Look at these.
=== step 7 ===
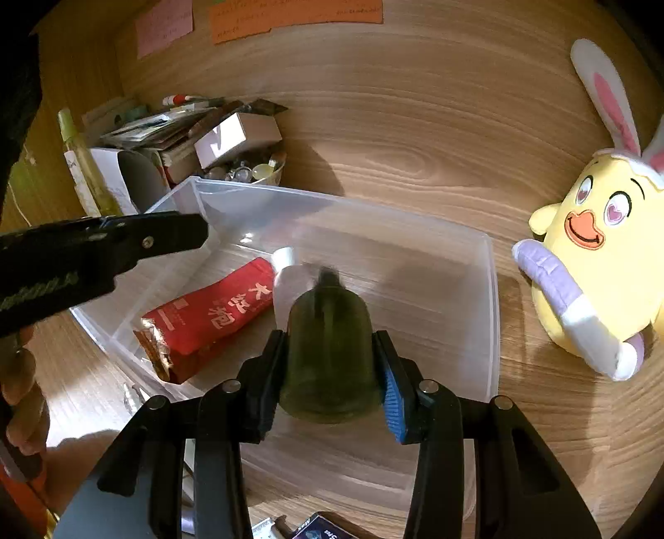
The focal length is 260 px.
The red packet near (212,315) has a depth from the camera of 177 millimetres.
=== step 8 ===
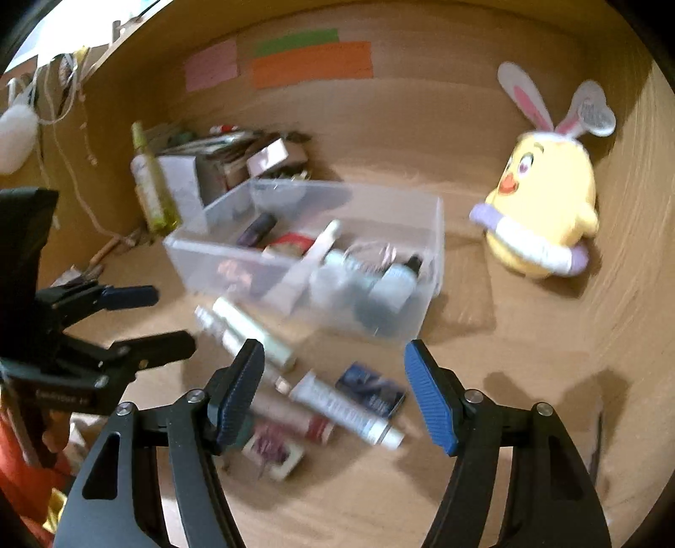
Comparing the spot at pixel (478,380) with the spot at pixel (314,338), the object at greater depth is the spot at pixel (314,338).
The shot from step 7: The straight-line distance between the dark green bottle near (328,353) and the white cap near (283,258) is 120 millimetres.
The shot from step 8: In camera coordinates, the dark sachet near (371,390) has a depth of 176 millimetres.
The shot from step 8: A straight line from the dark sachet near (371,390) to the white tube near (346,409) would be 26 millimetres long.
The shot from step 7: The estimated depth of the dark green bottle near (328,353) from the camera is 94 millimetres.
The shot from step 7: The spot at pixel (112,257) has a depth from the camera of 61 millimetres.
